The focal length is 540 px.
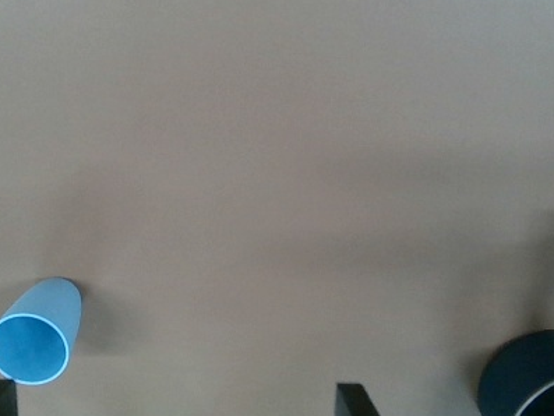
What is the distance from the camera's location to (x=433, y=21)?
53.4 cm

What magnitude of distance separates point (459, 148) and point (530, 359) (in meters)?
0.248

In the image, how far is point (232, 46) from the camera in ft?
1.709

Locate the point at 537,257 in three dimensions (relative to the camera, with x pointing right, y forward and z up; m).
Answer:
(0.286, 0.631, -0.055)

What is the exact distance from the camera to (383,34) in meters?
0.533

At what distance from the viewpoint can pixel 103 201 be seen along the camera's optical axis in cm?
55.8

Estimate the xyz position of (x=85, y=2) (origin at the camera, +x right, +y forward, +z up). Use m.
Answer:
(-0.182, 0.492, 0.196)

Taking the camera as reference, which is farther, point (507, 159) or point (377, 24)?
point (507, 159)

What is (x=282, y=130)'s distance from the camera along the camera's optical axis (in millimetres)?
553

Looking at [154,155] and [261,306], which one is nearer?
[154,155]

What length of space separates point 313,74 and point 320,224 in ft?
0.519

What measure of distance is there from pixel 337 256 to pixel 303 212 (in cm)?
6.4

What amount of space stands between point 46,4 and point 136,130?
0.146 meters

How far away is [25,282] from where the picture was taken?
579 millimetres

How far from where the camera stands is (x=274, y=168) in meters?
0.566

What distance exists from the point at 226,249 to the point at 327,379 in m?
0.208

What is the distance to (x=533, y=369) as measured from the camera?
0.608 meters

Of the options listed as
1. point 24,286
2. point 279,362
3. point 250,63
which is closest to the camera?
point 250,63

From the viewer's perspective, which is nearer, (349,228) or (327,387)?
(349,228)

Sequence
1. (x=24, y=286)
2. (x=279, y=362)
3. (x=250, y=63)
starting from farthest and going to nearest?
(x=279, y=362), (x=24, y=286), (x=250, y=63)

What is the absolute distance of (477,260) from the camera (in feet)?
2.050

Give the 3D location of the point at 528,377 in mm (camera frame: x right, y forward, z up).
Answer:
(265, 607, -180)

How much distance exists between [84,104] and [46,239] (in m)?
0.156
